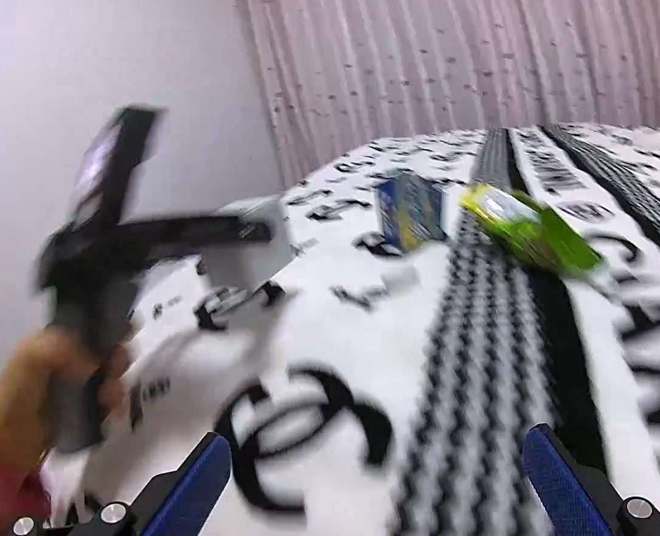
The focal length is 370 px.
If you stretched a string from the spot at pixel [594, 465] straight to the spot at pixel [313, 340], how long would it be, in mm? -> 201
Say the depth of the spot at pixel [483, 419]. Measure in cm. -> 16.3
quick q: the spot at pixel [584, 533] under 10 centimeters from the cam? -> Yes.
